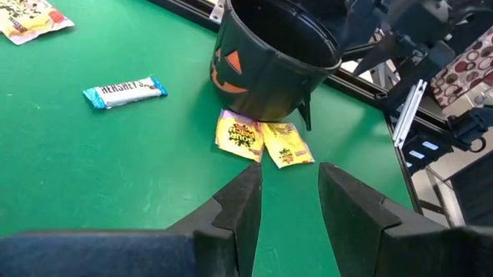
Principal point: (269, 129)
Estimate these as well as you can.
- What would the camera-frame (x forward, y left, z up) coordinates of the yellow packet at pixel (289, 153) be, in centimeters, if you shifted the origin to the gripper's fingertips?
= (29.3, -2.1, -1.7)
